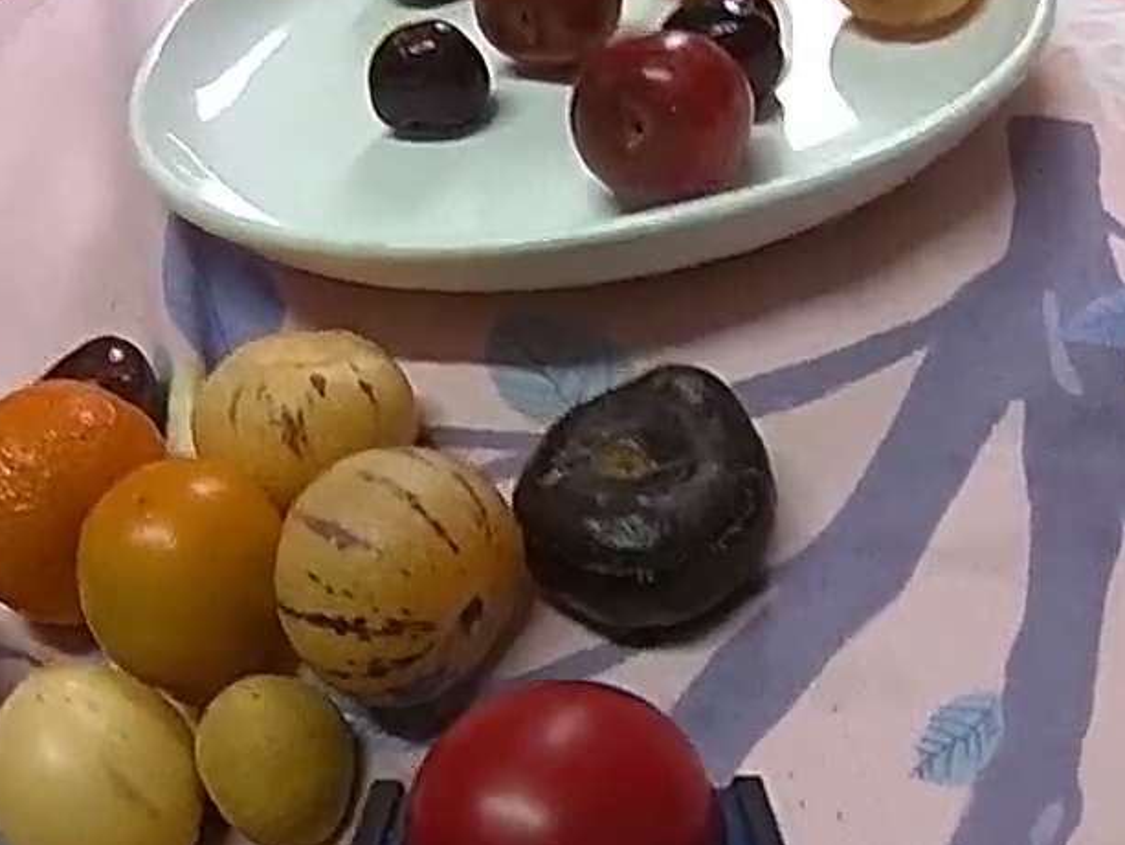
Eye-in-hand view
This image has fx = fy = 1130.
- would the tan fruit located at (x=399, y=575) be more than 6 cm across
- no
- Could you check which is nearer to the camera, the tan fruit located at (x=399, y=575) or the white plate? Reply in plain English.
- Should be the tan fruit.
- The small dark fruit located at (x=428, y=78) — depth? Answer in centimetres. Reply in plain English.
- About 27.2 cm from the camera.
